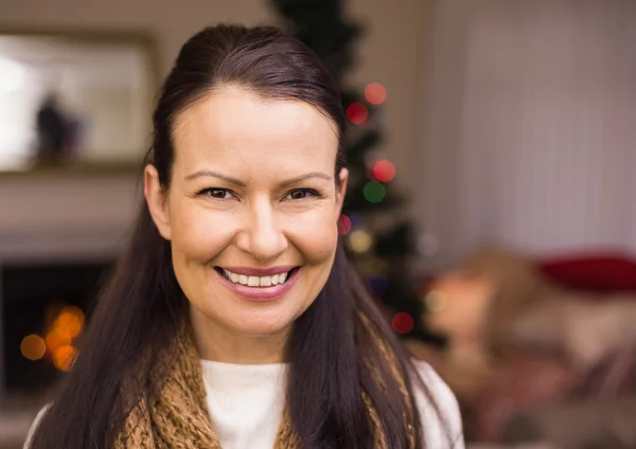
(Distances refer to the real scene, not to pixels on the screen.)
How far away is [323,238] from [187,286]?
17cm

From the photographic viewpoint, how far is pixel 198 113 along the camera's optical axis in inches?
33.9

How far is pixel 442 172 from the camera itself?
15.5 ft

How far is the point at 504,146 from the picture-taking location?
459 centimetres

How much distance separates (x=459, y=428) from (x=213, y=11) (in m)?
3.72

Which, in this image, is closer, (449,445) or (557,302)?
(449,445)

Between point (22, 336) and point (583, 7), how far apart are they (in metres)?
3.72

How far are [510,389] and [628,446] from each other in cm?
91

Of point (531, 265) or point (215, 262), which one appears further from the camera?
point (531, 265)

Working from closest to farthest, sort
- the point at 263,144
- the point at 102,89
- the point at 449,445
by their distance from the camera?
the point at 263,144
the point at 449,445
the point at 102,89

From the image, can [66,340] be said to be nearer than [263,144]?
No

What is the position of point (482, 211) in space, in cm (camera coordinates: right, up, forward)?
(102, 8, 466)

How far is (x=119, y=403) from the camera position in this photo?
3.08 feet

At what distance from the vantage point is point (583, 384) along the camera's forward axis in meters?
3.01

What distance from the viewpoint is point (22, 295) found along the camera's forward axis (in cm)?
416

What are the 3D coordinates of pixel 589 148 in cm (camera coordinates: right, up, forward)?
(163, 45, 452)

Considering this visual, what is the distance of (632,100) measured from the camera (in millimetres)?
4473

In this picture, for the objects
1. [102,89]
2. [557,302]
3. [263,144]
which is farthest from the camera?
[102,89]

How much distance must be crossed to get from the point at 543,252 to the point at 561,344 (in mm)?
1537

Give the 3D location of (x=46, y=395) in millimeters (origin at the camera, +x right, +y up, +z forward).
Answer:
(-453, -285, 1257)

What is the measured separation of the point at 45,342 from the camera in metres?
4.08

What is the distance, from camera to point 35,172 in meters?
4.05

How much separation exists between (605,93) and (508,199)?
839 millimetres
